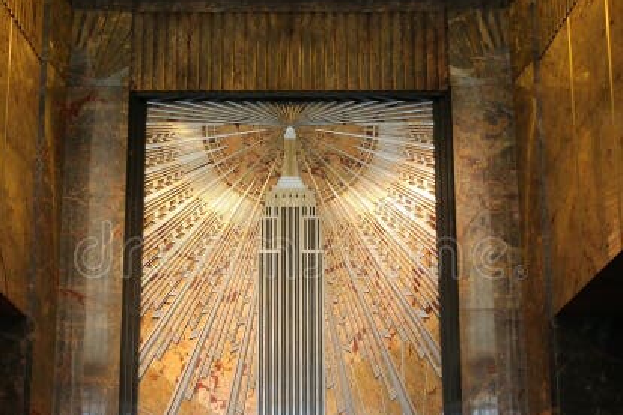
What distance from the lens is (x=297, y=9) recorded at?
1183 cm

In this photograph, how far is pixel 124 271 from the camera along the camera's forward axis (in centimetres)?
1119

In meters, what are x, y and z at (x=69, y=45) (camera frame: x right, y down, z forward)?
(-1.93, -1.29, 11.59)

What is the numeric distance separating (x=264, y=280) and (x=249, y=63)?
5.82 ft

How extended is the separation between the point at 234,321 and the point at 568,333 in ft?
8.60

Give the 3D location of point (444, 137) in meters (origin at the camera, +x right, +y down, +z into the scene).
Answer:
(1.07, -0.56, 11.64)

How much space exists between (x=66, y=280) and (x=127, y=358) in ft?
2.47

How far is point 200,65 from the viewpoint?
11.7m

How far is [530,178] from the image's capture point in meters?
10.9

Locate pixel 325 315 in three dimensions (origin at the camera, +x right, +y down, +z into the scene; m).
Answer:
(0.11, 0.84, 11.25)

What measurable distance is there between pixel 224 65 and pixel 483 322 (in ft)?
9.63

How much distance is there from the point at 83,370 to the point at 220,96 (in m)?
2.52

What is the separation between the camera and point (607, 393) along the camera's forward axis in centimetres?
1001

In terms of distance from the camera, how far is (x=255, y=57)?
11727 mm

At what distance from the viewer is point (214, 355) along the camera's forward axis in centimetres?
1112

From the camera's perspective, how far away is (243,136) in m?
11.7

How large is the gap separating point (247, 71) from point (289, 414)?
2.78 metres

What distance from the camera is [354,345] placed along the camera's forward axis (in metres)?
11.2
